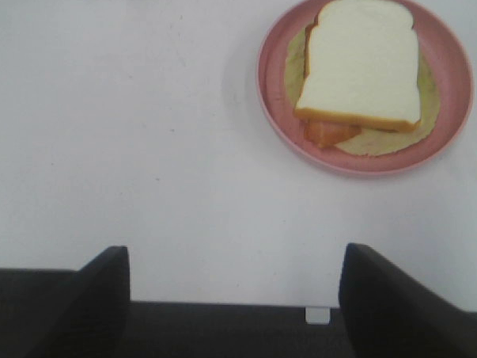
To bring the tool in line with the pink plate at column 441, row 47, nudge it right.
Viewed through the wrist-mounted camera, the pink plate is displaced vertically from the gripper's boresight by 0.045 metres up.
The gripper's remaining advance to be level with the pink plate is 0.316 metres.
